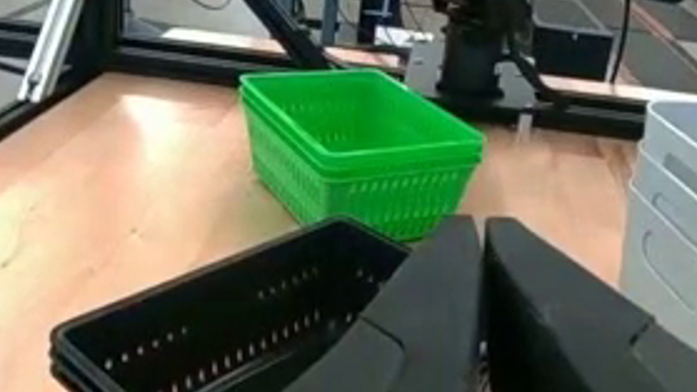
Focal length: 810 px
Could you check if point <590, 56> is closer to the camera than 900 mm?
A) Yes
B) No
B
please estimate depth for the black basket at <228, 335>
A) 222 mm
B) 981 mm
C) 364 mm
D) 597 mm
C
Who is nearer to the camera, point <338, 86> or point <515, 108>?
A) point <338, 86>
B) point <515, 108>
A
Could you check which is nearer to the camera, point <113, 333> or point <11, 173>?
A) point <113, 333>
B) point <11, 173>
A
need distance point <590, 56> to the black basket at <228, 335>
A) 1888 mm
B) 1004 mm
A
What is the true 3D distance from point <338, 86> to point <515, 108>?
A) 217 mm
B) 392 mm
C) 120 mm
A
